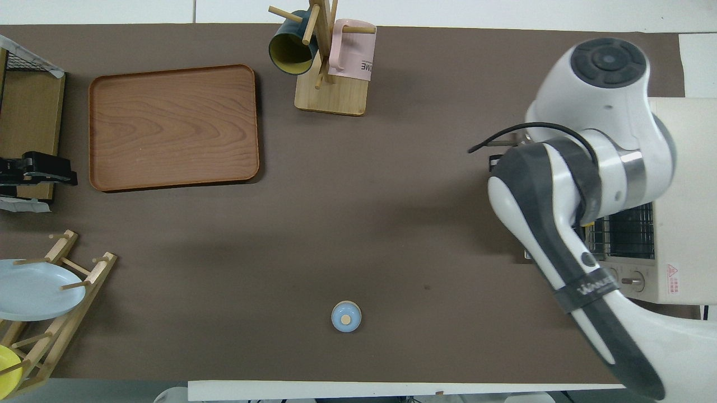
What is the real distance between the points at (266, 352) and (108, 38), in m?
0.797
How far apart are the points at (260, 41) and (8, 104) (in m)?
0.571
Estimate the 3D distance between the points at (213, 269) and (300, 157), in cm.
31.1
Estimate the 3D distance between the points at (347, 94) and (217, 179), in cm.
34.8
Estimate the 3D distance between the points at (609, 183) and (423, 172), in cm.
50.1
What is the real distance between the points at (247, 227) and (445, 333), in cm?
48.7
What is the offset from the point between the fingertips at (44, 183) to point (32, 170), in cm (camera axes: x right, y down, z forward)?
6.6, -1.1, -9.9
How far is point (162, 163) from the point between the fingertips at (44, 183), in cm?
28.0
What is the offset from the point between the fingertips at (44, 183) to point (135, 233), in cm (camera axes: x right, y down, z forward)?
-1.6, 9.7, 26.3
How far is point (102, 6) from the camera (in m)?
0.889
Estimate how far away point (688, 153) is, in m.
0.658
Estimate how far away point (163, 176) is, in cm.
84.8
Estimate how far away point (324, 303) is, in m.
0.837
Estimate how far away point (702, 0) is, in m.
0.889
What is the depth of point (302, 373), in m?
0.815
